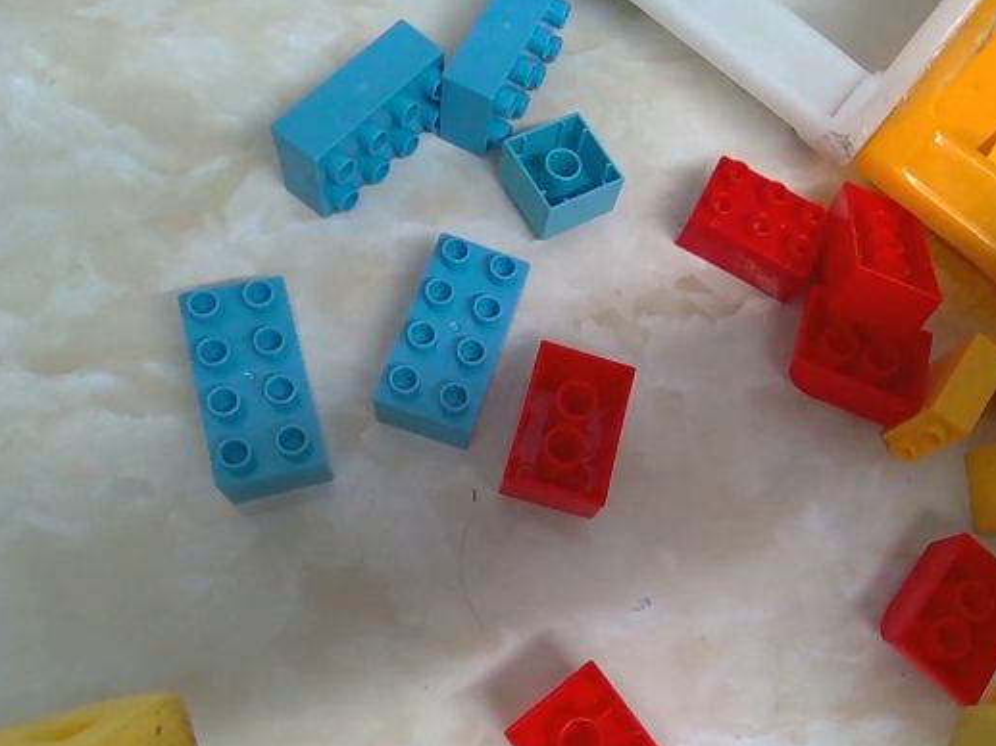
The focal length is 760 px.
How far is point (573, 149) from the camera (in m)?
0.28
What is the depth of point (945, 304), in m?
0.30
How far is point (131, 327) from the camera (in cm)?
24.2
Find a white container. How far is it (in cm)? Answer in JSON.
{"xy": [829, 62], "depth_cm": 27.3}
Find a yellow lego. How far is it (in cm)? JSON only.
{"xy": [966, 377], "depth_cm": 25.7}
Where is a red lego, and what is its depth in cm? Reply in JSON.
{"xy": [952, 620], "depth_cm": 24.0}
